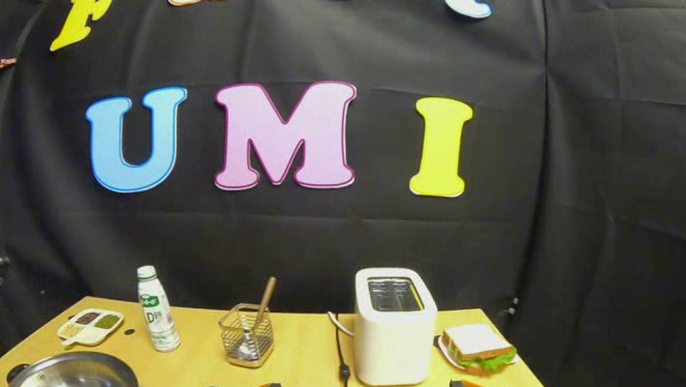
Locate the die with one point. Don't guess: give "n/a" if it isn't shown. n/a
Let me know the depth of the spot at (419,137). The depth is 0.94 m.
Is the toaster nearer the camera than the spot at (122,194) is? Don't guess: give "n/a" if it isn't shown. yes
At which pixel can you see a sandwich, and how far away, in m? Don't guess: give "n/a" if it isn't shown. (477,345), 0.52 m
camera to the spot at (313,5) distance pls It's about 0.87 m away.
